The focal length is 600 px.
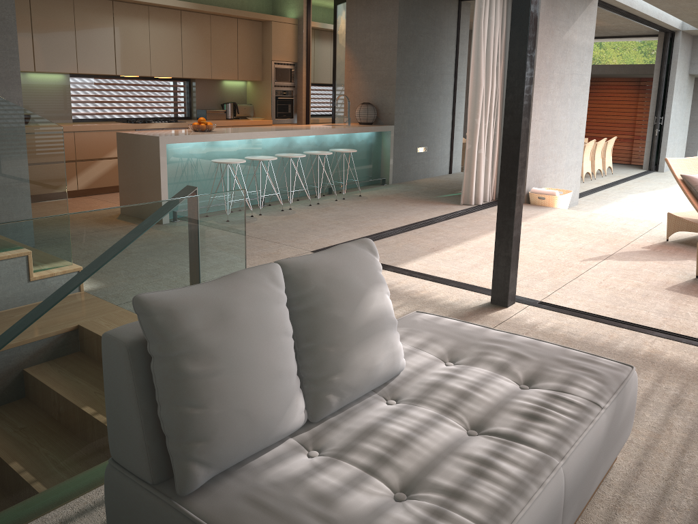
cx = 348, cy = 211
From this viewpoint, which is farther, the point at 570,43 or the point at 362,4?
the point at 362,4

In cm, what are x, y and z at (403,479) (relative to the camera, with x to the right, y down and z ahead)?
(14, 70, 157)

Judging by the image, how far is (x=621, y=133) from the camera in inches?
751

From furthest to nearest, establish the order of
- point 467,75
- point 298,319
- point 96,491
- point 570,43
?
point 467,75 → point 570,43 → point 96,491 → point 298,319

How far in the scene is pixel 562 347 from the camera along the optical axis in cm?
239

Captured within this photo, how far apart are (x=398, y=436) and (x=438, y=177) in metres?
8.68

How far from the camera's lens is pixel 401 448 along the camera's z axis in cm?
167

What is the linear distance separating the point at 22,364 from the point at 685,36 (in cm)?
1589

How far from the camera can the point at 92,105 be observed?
836 cm

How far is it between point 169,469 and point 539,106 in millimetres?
7368

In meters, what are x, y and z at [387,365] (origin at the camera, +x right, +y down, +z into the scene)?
(0.13, 0.52, 2.02)

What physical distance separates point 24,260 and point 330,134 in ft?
21.1

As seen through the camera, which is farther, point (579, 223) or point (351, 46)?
point (351, 46)

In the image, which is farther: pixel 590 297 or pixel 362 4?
pixel 362 4

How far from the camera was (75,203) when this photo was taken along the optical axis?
23.6 ft

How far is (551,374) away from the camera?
7.06ft

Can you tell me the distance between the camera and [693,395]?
2.86 m

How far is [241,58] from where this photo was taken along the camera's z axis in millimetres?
9596

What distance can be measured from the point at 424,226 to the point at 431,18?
4511mm

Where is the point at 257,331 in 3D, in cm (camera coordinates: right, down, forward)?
(-25, 32, 161)

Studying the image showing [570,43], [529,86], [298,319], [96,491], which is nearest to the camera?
[298,319]

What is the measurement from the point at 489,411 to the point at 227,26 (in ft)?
27.8

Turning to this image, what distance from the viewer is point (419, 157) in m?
9.87
